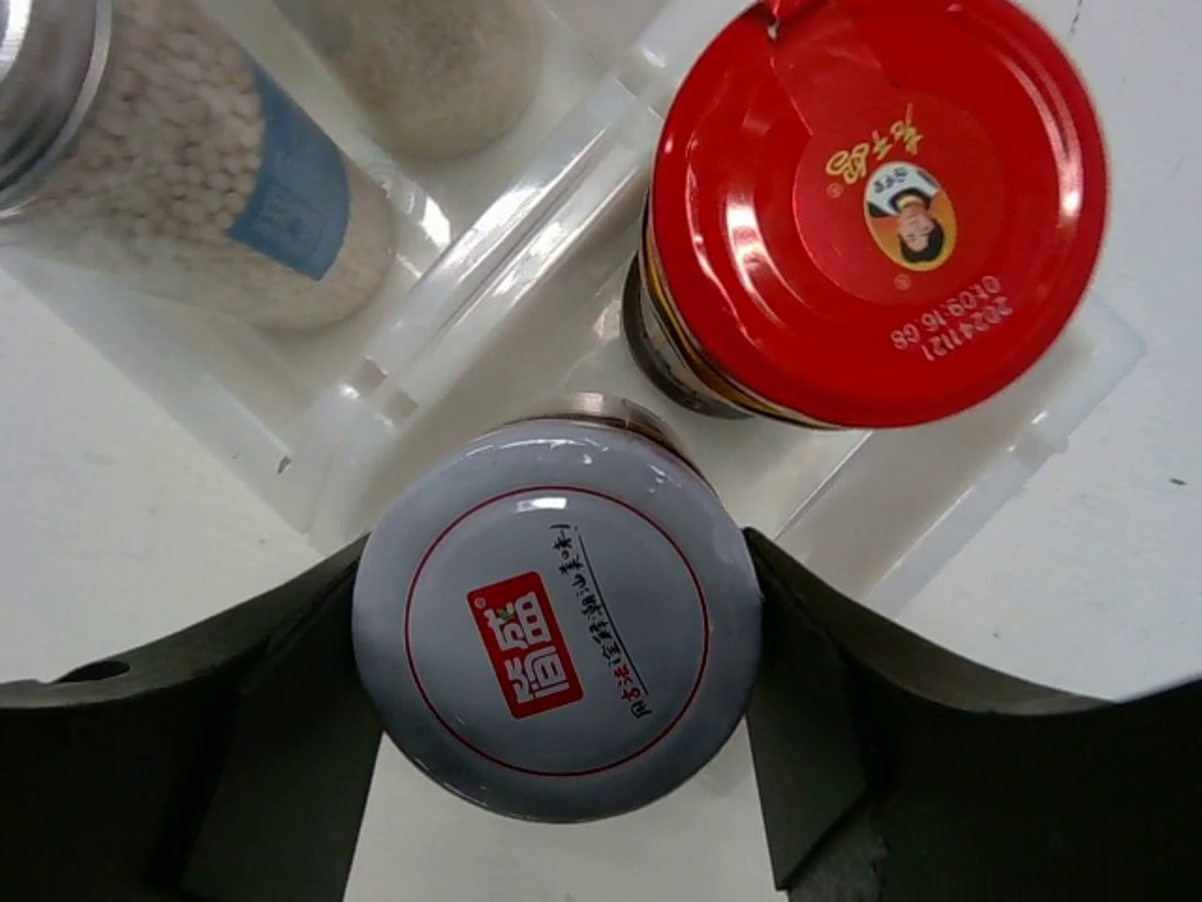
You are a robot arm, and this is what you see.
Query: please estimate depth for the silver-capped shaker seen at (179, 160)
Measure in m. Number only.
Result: 0.123
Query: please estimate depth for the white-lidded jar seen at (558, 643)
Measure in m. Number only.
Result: 0.101
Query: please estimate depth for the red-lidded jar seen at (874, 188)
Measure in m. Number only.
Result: 0.102
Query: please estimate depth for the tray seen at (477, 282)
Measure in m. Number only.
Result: 0.166
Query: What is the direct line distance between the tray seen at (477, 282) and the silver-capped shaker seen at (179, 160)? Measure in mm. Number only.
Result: 62
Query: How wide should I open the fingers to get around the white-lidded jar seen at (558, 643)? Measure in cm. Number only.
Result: 5.7
